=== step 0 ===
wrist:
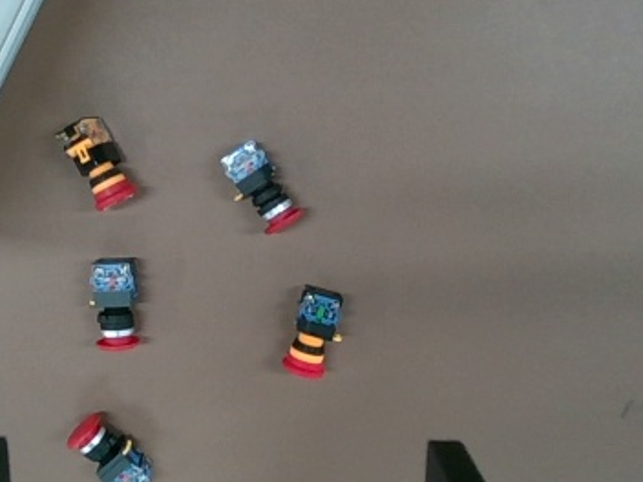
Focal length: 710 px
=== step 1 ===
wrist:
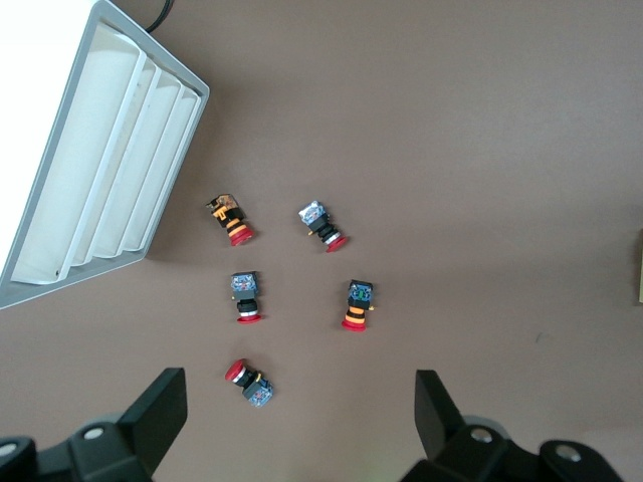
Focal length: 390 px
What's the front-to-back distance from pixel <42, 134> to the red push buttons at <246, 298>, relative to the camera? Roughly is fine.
approximately 286 millimeters
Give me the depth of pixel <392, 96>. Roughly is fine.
approximately 584 millimeters
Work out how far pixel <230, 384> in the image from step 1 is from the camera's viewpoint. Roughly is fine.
approximately 650 millimeters
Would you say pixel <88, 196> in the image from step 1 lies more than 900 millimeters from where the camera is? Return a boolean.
false
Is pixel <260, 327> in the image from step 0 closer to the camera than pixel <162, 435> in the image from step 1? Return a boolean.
false
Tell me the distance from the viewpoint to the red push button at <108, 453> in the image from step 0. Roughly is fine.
approximately 629 millimeters
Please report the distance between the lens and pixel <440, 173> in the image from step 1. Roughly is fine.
approximately 598 millimeters
